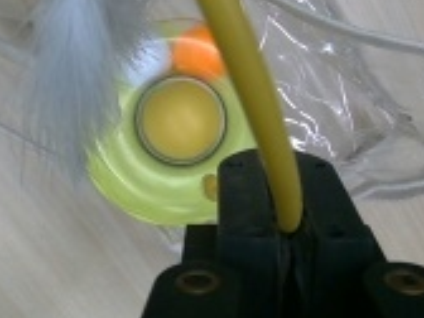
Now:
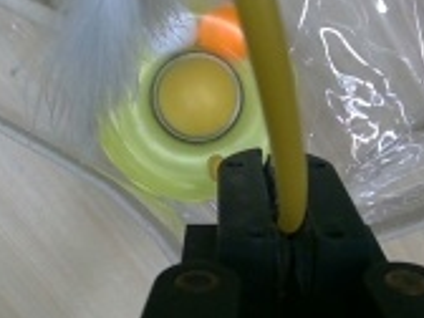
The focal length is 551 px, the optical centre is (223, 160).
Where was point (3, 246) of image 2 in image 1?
[12, 255]
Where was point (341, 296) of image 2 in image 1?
on the gripper
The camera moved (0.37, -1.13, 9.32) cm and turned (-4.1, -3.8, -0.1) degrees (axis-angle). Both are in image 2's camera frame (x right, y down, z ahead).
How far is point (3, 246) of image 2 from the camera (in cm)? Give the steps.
Match in image 1: (12, 255)
Lens distortion: small
Corrected for the turn = (12, 255) rotated by (4.1, 3.8, 0.1) degrees = (55, 213)
Disparity in x = 55 - 3 = 52 px
Pixels from centre = 55 - 223 = -168 px
Depth = (focal length * move right - pixels from centre * move ahead) / disparity = (551 * 0.37 - (-168) * 9.32) / 52 = (203.87 - (-1565.76)) / 52 = 1769.63 / 52 = 34.0 cm
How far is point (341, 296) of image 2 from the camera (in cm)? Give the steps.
Match in image 1: it moves with the camera, so can't triangulate
Estimated depth ~ 8.1 cm
